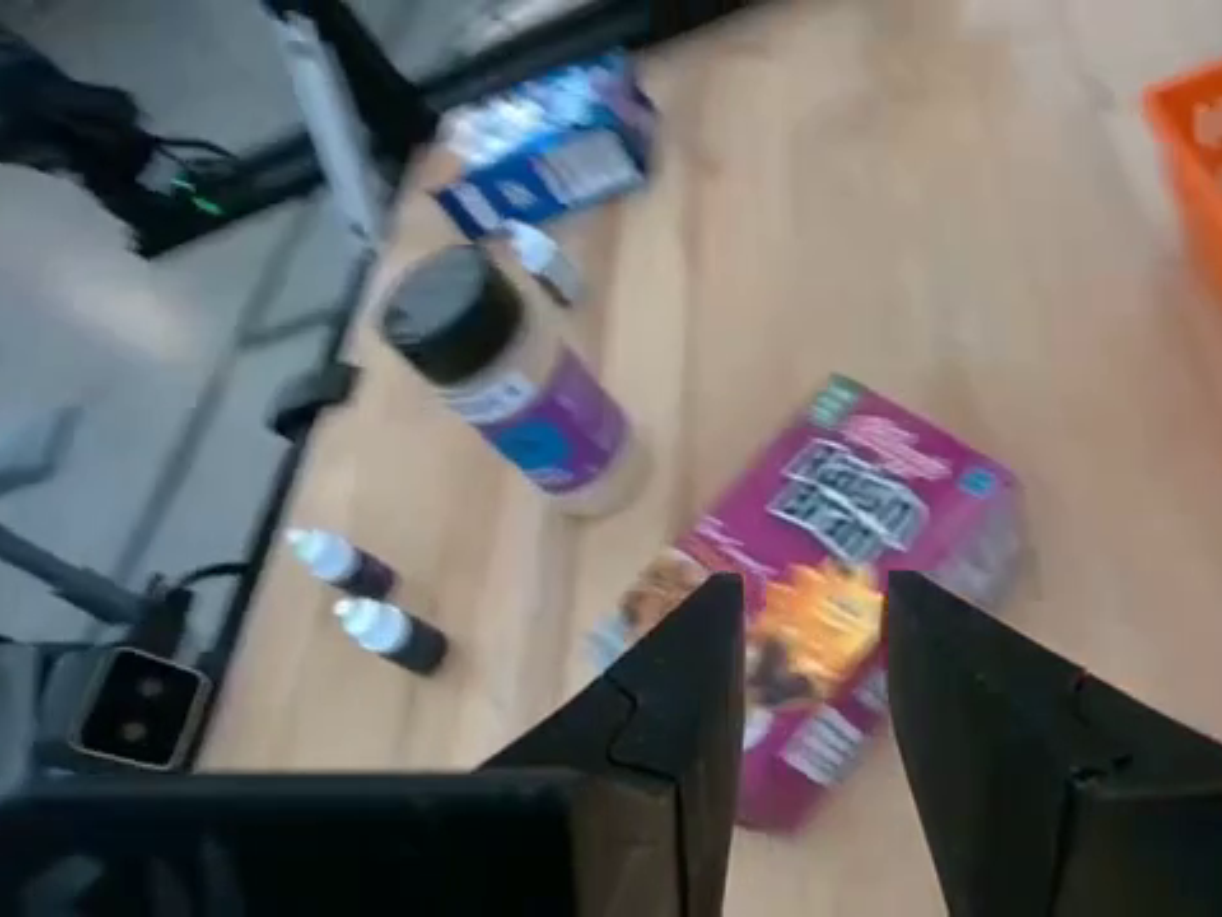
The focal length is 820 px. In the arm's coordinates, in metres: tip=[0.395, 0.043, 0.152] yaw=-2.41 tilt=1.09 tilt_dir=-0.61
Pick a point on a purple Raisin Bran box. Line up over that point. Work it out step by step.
Purple Raisin Bran box: at (869, 497)
Spot straight below the gripper: (999, 859)
Error right in the image ≈ -0.012 m
Error up in the image ≈ 0.089 m
Image right, in the arm's axes = (cos(yaw), sin(yaw)) = (cos(-2.41), sin(-2.41)) = (-0.744, -0.668)
Image up, in the arm's axes = (-sin(yaw), cos(yaw)) = (0.668, -0.744)
Move = error right × image right + error up × image up = -0.012 × (-0.744, -0.668) + 0.089 × (0.668, -0.744) = (0.068, -0.058) m
Goal = tip + move = (0.395, 0.043) + (0.068, -0.058) = (0.463, -0.015) m
Length of the move = √(0.068² + (-0.058)²) = 0.089 m
Lined up before moving (within 0.02 m)? 0.089 ≥ 0.02, so no
